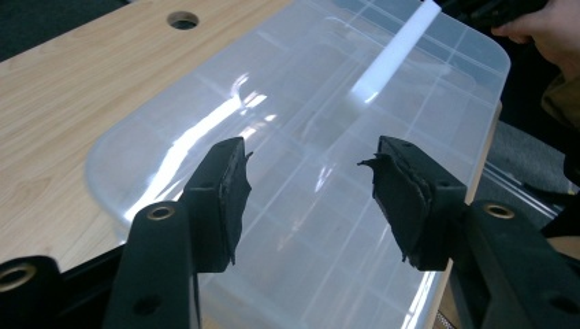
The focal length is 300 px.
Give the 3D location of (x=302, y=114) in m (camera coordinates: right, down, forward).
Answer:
(0.018, -0.071, 0.422)

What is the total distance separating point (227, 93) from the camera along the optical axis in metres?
0.417

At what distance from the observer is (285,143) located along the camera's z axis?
391 millimetres

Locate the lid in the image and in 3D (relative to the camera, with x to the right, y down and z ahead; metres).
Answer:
(322, 137), at (0.044, -0.037, 0.405)

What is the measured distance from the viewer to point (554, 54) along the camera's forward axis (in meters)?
0.388

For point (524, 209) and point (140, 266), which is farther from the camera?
point (524, 209)

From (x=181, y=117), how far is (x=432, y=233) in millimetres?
360

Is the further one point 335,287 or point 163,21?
point 163,21

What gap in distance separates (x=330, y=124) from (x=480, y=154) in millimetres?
235

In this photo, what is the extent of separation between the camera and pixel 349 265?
1.059ft

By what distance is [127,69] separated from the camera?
409 millimetres

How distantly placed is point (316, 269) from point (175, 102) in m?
0.275

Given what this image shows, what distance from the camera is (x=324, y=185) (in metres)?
0.368

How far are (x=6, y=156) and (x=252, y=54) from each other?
0.333 metres

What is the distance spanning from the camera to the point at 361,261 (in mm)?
328

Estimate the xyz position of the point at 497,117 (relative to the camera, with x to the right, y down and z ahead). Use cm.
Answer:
(35.4, -8.1, 50.4)

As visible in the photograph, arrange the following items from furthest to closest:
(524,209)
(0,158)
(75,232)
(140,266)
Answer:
(524,209) → (0,158) → (75,232) → (140,266)

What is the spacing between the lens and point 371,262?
12.96 inches
